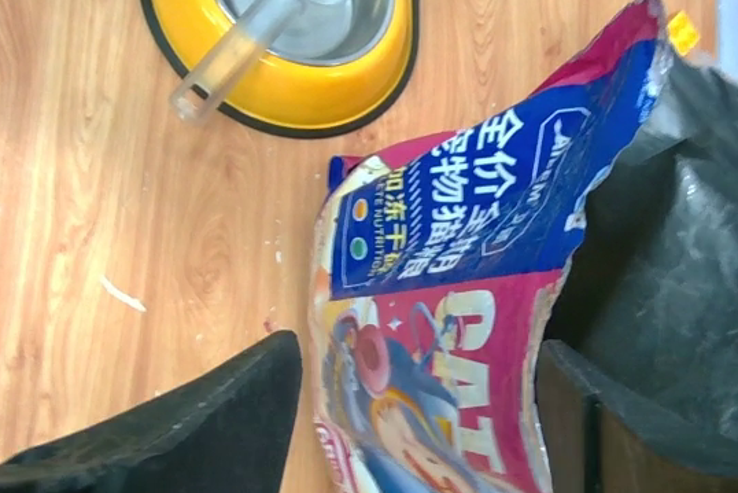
need to line the fingers up with the yellow feeder, which way, left or right?
=> Left.
How far from the tips of my gripper is the cat food bag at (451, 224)? A rough figure will do.
=> 11 cm.
In the approach direction, what's the distance between the fingertips and the yellow feeder? A rough figure will do.
=> 30 cm.
